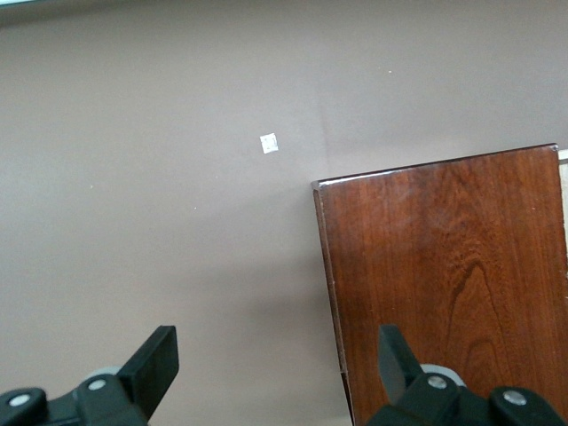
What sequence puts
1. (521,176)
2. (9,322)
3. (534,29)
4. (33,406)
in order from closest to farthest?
(33,406) < (521,176) < (534,29) < (9,322)

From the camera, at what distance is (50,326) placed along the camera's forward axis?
0.614 m

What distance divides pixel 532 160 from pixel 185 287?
0.533m

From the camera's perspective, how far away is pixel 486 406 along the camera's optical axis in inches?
3.90

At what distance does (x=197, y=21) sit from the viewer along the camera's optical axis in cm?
56.4

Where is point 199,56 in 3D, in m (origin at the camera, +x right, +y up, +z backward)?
(-0.146, 0.267, -0.569)

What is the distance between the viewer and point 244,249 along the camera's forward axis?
593 mm

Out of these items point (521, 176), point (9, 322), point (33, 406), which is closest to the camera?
point (33, 406)

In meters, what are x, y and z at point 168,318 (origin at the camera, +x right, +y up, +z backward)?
(-0.210, -0.179, -0.607)

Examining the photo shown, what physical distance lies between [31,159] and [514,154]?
722 mm

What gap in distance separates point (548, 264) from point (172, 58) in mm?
605

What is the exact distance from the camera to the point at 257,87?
0.571 metres

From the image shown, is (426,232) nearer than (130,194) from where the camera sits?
Yes

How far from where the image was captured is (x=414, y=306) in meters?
0.380

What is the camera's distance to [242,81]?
0.570m

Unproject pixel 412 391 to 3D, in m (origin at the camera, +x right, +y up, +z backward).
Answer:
(0.038, -0.052, -0.102)

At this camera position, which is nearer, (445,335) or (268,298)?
(445,335)

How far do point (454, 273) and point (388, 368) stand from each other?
0.284 metres

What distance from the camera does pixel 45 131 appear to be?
0.585 m

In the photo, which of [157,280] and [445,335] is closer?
[445,335]

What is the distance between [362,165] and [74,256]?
52.7 cm

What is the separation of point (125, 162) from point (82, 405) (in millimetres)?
554

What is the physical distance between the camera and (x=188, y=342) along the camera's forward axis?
60.9cm
